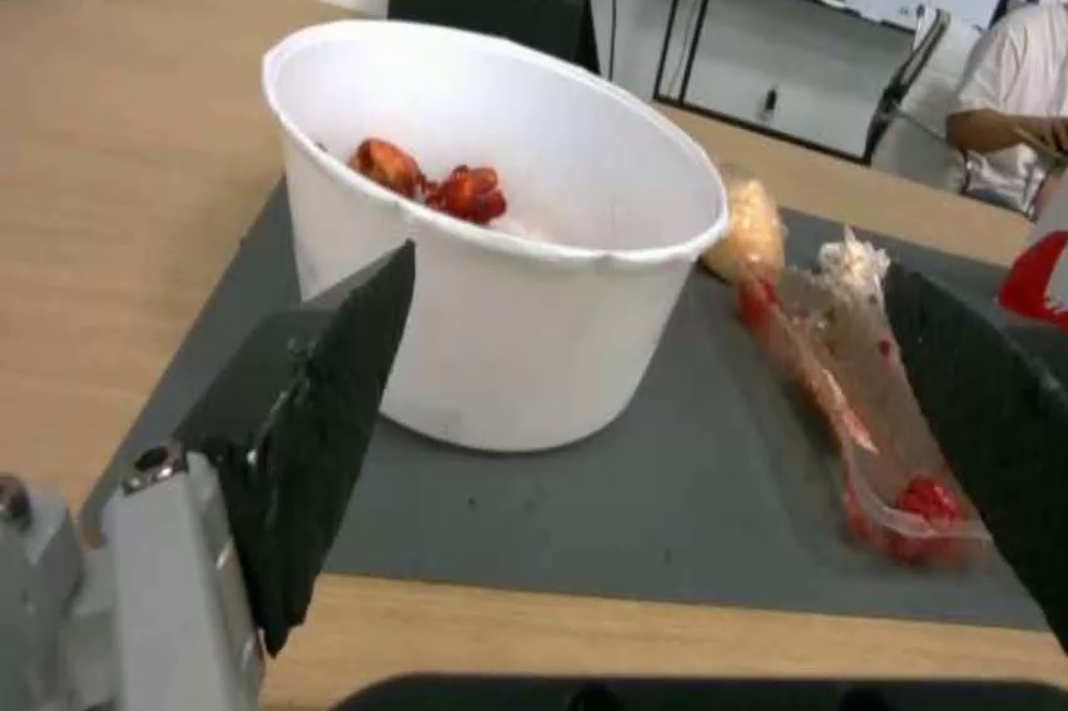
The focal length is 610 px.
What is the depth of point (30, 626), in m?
0.068
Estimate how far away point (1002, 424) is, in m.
0.091
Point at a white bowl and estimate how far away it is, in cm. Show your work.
Pixel: (532, 333)
Edge pixels: (282, 137), (660, 334)
Apparent size = √((660 - 282)² + (334 - 137)²) = 426 px
True size ≈ 17.5 cm
Distance from the camera = focal length × true size / apparent size = 610 × 17.5 / 426 = 25.1 cm
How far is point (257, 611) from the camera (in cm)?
7.7
